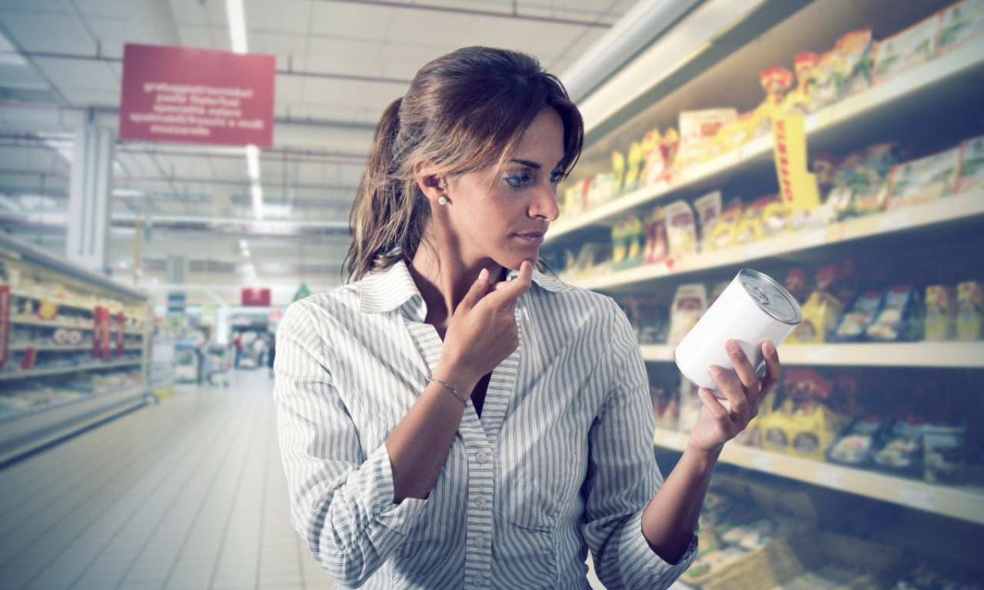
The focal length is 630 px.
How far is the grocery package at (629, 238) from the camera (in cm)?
280.3
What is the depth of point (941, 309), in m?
1.59
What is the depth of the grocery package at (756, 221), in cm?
215.0
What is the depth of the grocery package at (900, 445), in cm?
166.6
